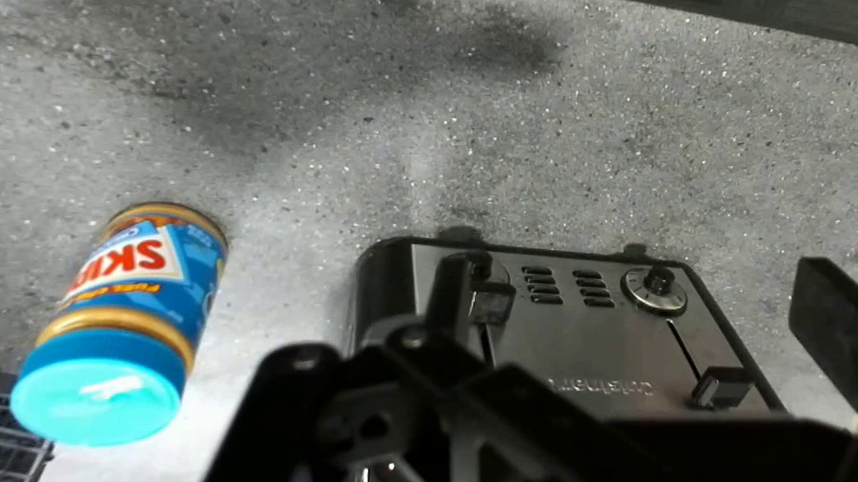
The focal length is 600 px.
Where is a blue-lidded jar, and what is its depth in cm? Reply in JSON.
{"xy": [97, 393], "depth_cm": 30.0}
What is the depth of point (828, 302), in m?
0.143
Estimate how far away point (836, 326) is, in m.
0.138
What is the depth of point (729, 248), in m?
0.522
